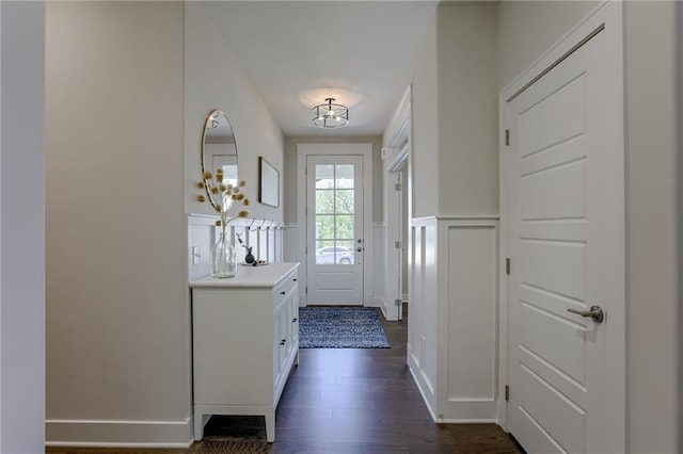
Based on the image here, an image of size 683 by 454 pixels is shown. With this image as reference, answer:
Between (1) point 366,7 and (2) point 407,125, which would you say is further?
(2) point 407,125

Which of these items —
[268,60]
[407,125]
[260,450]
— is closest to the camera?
[260,450]

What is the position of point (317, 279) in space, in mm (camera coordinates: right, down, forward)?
(-362, 797, 5277)

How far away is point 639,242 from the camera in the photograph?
3.60 ft

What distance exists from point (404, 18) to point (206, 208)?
1.76 m

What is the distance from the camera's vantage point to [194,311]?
1.95 metres

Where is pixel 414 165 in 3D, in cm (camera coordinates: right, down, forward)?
(60, -50, 285)

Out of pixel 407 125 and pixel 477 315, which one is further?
pixel 407 125

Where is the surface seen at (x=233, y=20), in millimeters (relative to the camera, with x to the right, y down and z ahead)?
(-707, -1349, 2283)

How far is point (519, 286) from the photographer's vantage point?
191 centimetres

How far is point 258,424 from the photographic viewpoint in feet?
6.98

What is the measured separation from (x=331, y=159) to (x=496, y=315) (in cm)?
365

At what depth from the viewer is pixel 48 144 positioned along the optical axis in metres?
1.90

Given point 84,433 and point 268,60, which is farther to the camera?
point 268,60

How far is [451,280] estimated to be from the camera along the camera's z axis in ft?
6.96

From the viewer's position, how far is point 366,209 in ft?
17.1

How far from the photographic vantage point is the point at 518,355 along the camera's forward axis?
1.92 meters

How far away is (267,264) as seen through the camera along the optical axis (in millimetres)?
3018

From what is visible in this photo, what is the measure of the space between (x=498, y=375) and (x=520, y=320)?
0.43 m

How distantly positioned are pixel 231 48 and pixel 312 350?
2684 mm

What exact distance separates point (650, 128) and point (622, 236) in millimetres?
349

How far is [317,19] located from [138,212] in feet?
5.35

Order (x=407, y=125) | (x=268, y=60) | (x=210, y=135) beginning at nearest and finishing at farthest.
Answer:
(x=210, y=135) → (x=268, y=60) → (x=407, y=125)
